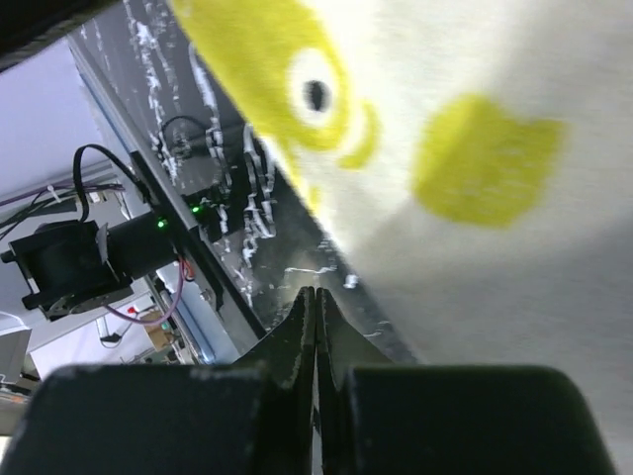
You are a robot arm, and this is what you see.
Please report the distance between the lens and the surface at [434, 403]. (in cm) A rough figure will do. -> Estimated at 3 centimetres.
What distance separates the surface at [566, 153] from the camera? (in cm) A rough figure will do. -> Approximately 7 centimetres.
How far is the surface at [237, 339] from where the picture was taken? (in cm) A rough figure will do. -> 43 centimetres or so.
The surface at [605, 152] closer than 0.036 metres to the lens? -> nope
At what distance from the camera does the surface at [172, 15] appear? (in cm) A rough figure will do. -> Roughly 19 centimetres.
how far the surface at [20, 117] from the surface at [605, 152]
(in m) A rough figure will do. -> Around 0.70 metres, point to point.
